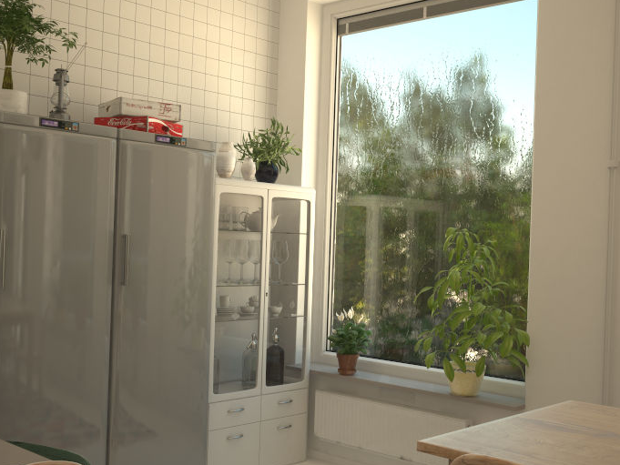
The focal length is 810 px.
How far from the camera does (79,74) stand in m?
4.11

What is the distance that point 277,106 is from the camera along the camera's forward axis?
200 inches

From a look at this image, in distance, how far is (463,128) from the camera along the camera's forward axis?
14.2ft

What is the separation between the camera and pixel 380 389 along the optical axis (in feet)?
14.6

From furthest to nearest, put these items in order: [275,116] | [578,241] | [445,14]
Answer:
[275,116]
[445,14]
[578,241]

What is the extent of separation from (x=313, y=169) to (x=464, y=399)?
5.76 feet

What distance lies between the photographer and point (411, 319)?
14.9ft

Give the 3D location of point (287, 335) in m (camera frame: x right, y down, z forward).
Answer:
(-0.13, 0.58, 4.55)

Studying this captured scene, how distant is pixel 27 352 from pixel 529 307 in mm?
2272

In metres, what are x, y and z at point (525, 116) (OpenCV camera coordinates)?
(1.09, -0.59, 4.08)

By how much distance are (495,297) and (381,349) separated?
823 mm

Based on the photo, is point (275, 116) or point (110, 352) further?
point (275, 116)

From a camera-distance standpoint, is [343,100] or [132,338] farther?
[343,100]

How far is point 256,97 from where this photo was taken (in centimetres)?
497

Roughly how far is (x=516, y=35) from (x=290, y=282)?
1796 millimetres

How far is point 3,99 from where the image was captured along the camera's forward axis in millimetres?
3430

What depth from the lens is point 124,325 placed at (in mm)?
3709

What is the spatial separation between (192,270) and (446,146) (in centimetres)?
154

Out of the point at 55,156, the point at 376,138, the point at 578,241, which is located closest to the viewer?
the point at 55,156

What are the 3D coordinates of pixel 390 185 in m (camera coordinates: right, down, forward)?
(0.46, -0.27, 4.67)

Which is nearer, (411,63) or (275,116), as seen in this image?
(411,63)

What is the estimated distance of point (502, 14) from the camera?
419 centimetres

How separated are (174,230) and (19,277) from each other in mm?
799
